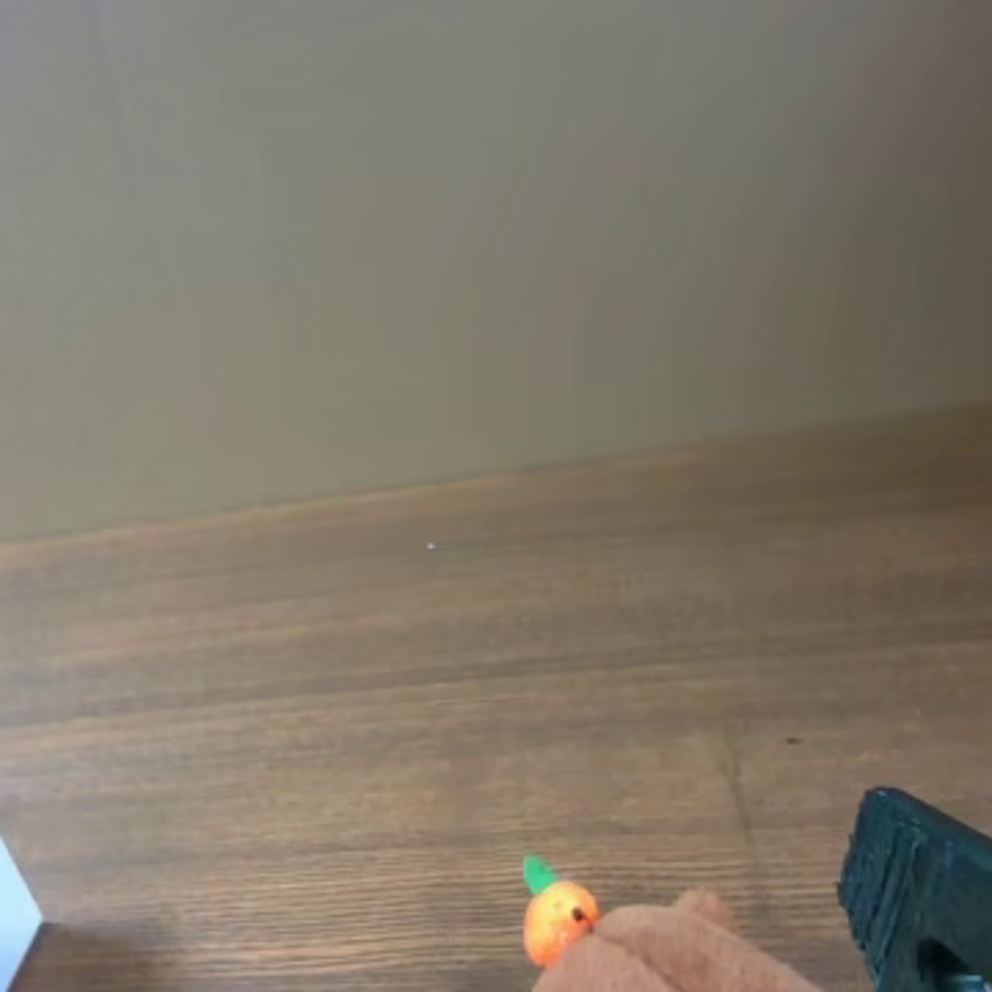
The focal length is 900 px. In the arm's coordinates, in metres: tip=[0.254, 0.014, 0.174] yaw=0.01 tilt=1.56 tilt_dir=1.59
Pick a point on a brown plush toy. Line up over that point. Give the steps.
Brown plush toy: pixel (646, 949)
Where the gripper would land: below the picture
Gap right in the picture ~ 0.030 m
Gap up in the picture ~ 0.068 m
Picture right, in the arm's axes = (cos(yaw), sin(yaw)) = (cos(0.01), sin(0.01)) = (1.000, 0.010)
Picture up, in the arm's axes = (-sin(yaw), cos(yaw)) = (-0.010, 1.000)
Move = gap right * picture right + gap up * picture up = 0.030 * (1.000, 0.010) + 0.068 * (-0.010, 1.000) = (0.029, 0.068) m
Target = tip + move = (0.254, 0.014) + (0.029, 0.068) = (0.283, 0.082) m
Distance to move = sqrt(0.029**2 + 0.068**2) = 0.074 m
Lined up to begin with (within 0.02 m)? 0.074 >= 0.02, so no
